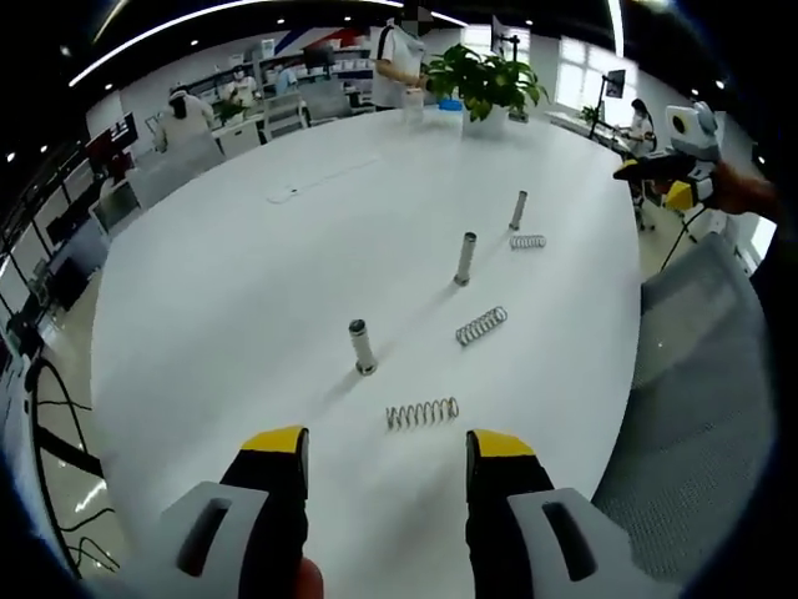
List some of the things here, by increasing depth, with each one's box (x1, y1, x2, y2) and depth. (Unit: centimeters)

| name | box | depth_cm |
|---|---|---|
| metal spring | [387, 397, 460, 431] | 18.8 |
| metal pin | [349, 319, 378, 376] | 19.9 |
| metal spring | [455, 307, 507, 347] | 22.9 |
| metal pin | [454, 232, 476, 286] | 26.0 |
| metal spring | [510, 235, 546, 250] | 30.5 |
| white cable | [266, 157, 379, 205] | 43.6 |
| gray mesh chair | [299, 80, 353, 126] | 166.8 |
| gray mesh chair | [263, 92, 307, 141] | 205.9 |

